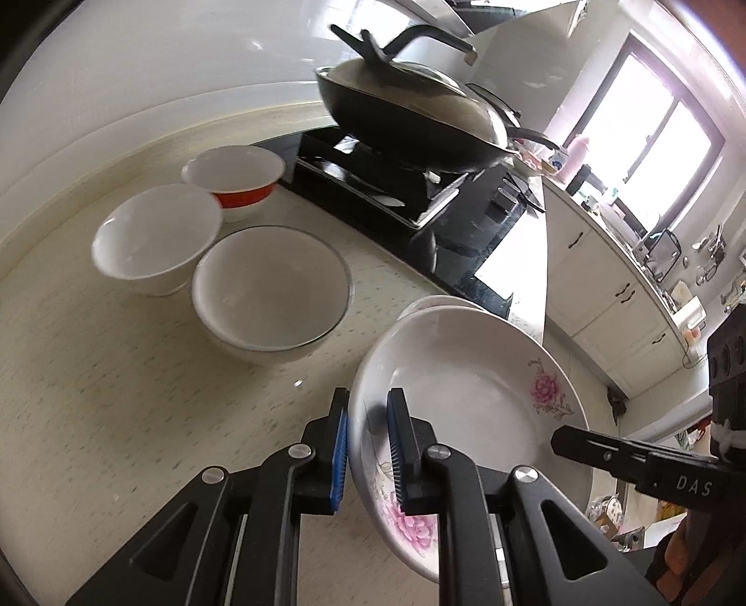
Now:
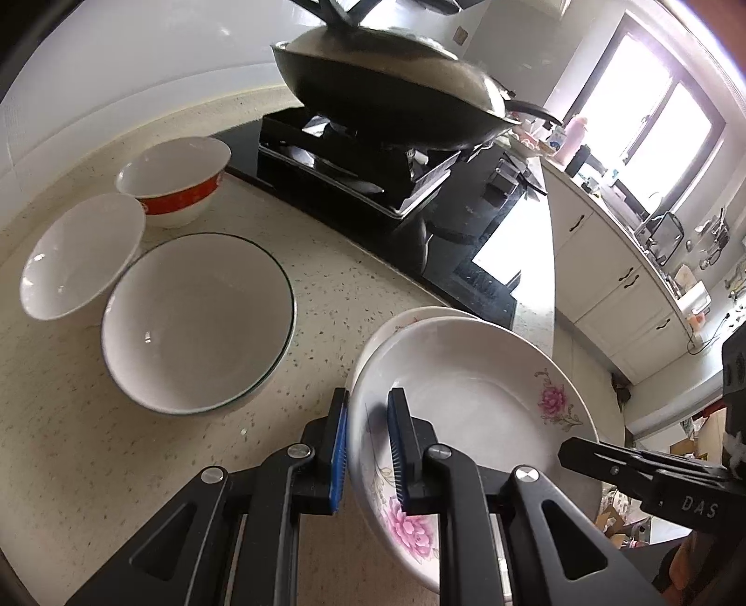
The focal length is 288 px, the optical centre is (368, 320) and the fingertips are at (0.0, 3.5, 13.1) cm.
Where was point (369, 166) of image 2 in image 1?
[391, 183]
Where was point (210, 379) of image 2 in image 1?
[272, 340]
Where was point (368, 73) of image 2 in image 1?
[395, 108]
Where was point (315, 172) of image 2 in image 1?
[346, 185]
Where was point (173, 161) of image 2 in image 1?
[232, 165]
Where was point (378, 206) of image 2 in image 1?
[400, 218]
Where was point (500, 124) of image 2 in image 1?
[503, 153]
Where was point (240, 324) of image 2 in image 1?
[298, 300]
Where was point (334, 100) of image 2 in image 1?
[364, 125]
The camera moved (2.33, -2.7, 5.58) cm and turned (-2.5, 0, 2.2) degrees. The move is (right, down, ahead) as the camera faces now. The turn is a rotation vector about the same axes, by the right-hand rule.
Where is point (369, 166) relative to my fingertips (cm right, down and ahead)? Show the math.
In image 1: (391, 183)
Lens distortion: too large to triangulate
Estimated depth ≈ 26.9 cm
Right of the camera ≈ 0.1 cm
Down from the camera ≈ -16.0 cm
Offset = (right, down, depth) − fingertips = (0.1, -16.0, 26.9) − (0.0, 3.5, 13.1) = (0.1, -19.5, 13.8) cm
Would closing now pinch that exact spot? no
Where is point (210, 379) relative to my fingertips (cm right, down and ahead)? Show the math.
In image 1: (272, 340)
Lens distortion: too large to triangulate
Estimated depth ≈ 15.2 cm
Right of the camera ≈ -9.5 cm
Down from the camera ≈ 3.6 cm
Offset = (right, down, depth) − fingertips = (-9.5, 3.6, 15.2) − (0.0, 3.5, 13.1) = (-9.5, 0.1, 2.1) cm
Would closing now pinch that exact spot? no
